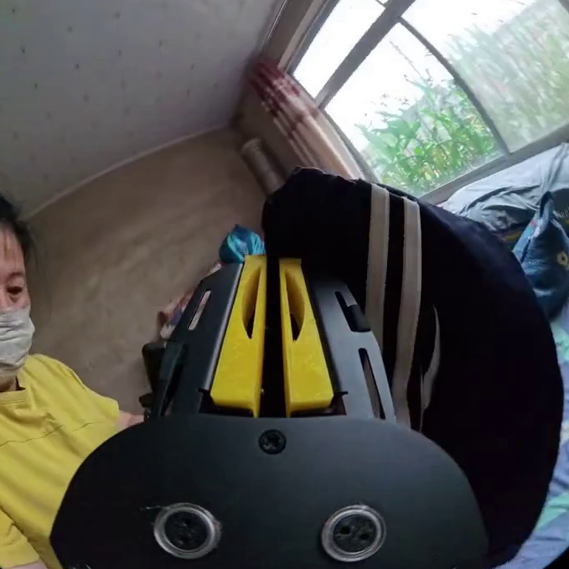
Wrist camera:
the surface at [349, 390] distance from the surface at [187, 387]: 47 mm.
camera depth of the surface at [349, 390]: 65 mm.
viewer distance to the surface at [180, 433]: 47 mm.
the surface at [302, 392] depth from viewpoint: 65 mm.
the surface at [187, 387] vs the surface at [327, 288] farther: The surface at [327, 288].
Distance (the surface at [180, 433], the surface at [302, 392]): 35 mm.
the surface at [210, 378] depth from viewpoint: 66 mm.
